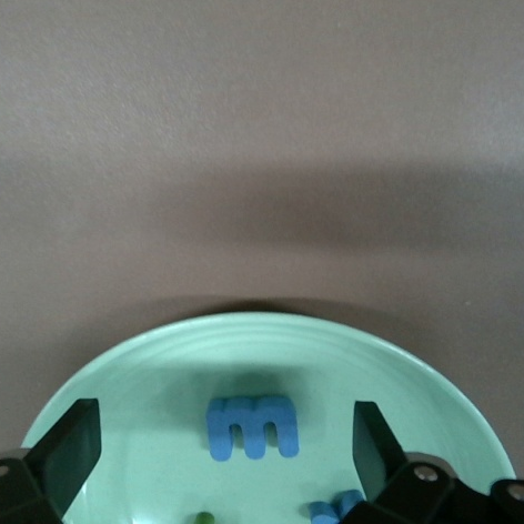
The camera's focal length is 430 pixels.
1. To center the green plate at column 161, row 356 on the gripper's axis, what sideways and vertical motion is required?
Move the gripper 1.0 inches to the left and 0.9 inches up.
